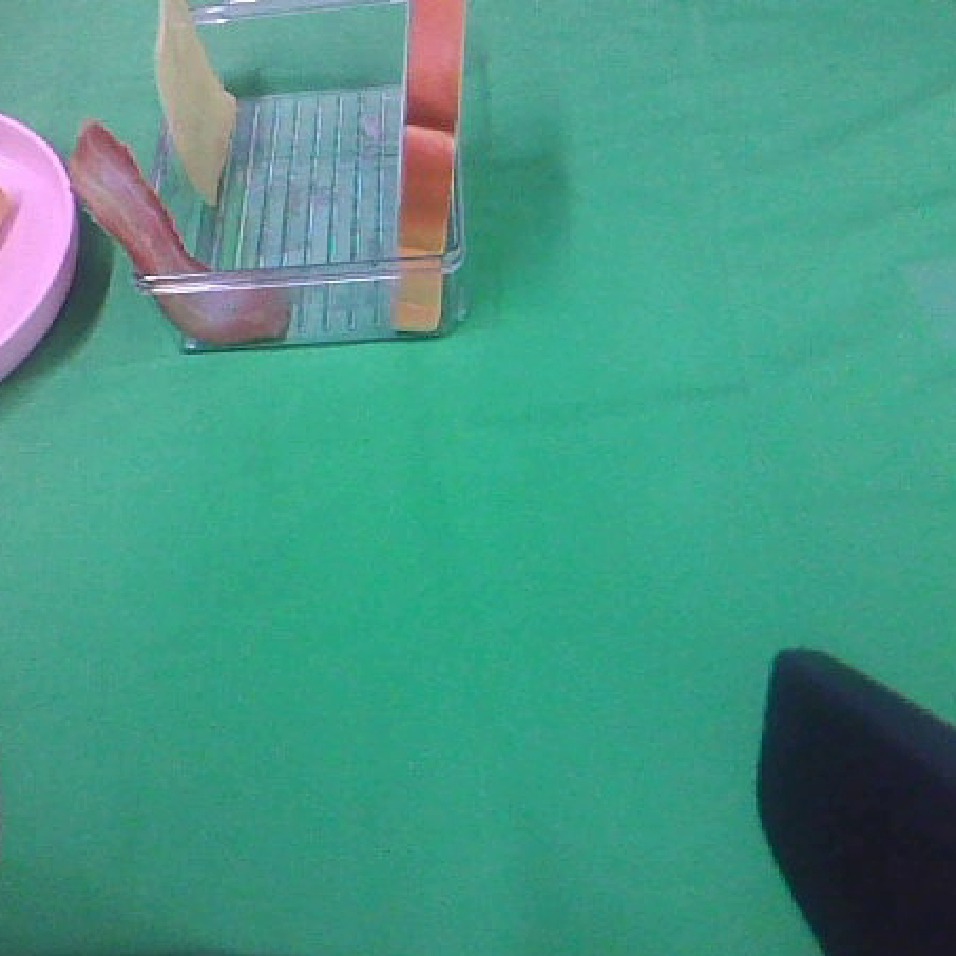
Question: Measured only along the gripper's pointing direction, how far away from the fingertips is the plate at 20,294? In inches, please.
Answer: Around 14.3 in

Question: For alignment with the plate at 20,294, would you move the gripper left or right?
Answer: Left

